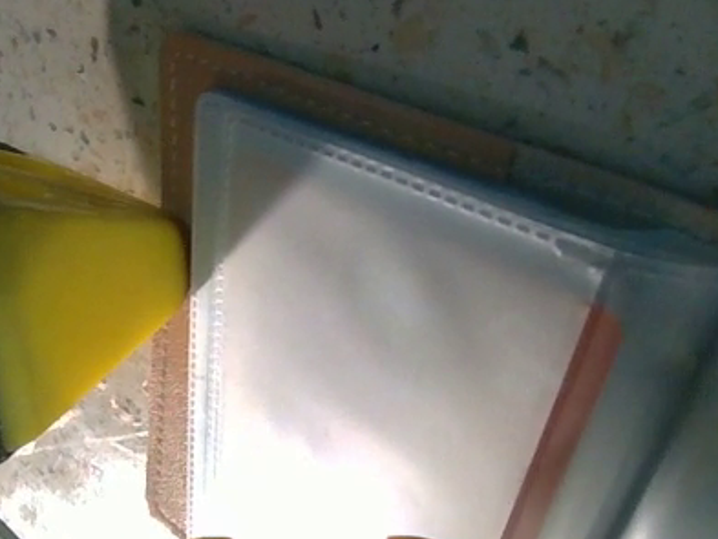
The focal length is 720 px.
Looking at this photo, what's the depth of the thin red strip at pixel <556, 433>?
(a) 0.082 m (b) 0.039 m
a
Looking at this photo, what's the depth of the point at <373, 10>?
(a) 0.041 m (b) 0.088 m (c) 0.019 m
b
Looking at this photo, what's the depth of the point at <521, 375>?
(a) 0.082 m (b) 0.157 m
a
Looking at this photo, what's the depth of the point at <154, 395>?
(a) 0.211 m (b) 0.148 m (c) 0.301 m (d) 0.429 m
b
